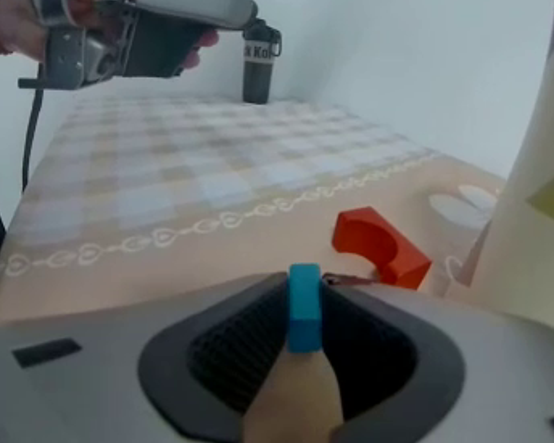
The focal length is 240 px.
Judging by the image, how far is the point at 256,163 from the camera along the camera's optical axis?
28.9cm

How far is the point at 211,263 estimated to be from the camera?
0.160 metres

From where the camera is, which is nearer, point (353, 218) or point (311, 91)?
point (353, 218)

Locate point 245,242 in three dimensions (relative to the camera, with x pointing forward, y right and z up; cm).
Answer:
(17.9, -2.2, -1.5)

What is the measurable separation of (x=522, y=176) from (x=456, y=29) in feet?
1.498

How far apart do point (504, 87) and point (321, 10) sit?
0.541 metres

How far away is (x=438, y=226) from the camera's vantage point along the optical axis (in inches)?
8.16

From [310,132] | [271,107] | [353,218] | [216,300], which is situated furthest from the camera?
[271,107]

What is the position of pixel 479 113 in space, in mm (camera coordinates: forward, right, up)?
(320, 366, 175)

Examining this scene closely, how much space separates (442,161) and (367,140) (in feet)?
0.460

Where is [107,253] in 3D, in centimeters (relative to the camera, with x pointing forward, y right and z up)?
(15.2, -11.2, -2.6)

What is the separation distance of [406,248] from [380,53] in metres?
0.519

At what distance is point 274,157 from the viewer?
309 millimetres

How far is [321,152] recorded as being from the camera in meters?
0.339

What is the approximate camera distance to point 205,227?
0.610 ft

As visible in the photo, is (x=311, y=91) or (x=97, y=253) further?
(x=311, y=91)

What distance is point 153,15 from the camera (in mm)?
126

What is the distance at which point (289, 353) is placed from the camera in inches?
4.84

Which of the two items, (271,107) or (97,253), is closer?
(97,253)

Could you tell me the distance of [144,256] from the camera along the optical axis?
0.512ft

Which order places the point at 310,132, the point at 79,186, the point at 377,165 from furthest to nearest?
the point at 310,132
the point at 377,165
the point at 79,186

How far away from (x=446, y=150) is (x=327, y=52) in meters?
0.424

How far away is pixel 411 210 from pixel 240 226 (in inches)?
6.66
